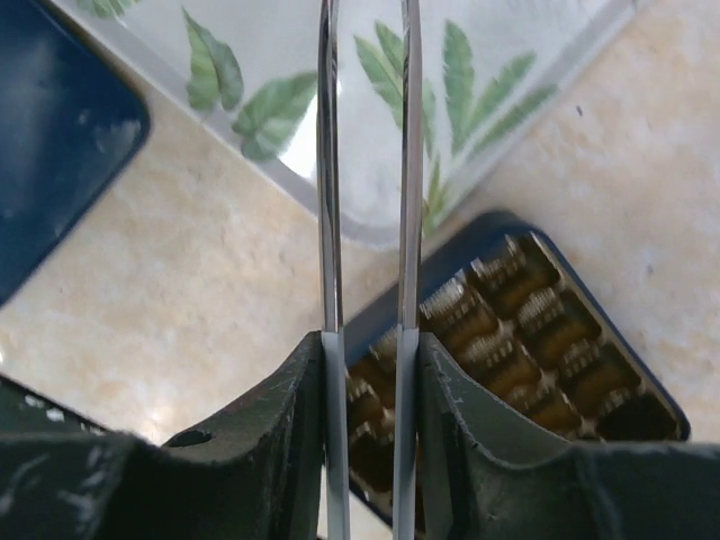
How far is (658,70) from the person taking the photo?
278mm

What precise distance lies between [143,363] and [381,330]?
0.571 feet

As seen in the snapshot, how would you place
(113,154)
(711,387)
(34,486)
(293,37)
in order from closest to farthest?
(34,486), (293,37), (113,154), (711,387)

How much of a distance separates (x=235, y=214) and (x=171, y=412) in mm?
152

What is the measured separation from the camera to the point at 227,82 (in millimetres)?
282

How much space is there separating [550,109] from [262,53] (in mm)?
171

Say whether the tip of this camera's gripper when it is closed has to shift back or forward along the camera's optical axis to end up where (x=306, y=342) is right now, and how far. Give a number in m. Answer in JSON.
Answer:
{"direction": "back", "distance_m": 0.020}

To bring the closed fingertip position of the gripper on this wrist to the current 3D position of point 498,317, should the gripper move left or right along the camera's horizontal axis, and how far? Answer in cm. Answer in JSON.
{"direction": "right", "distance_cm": 7.6}

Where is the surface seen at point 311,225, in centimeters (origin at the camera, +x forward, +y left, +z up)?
(31.0, 3.0, 2.8)

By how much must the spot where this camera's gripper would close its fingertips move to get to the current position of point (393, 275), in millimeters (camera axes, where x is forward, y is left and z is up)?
(169, -17, 18)

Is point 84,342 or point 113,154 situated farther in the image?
point 84,342

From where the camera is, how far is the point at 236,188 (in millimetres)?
304

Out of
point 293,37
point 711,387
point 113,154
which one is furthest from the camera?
point 711,387

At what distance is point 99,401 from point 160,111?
20.3cm

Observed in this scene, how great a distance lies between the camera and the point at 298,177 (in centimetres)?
29.6

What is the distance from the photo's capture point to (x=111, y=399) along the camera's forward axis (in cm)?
34.8

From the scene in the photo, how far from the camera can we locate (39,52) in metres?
0.284

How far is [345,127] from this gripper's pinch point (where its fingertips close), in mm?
174

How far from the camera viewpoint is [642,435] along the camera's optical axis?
0.966 ft

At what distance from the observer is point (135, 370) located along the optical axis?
34.1cm

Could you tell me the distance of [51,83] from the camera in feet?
0.945

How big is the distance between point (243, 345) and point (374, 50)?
0.205 m

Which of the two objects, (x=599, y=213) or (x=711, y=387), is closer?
(x=599, y=213)

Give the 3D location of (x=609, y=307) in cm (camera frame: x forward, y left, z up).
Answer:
(31.9, -16.9, -2.6)

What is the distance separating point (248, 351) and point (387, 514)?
0.138 metres

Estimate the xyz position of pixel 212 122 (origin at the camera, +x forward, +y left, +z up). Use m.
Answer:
(0.278, 0.083, 0.083)

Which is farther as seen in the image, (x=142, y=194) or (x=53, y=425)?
(x=53, y=425)
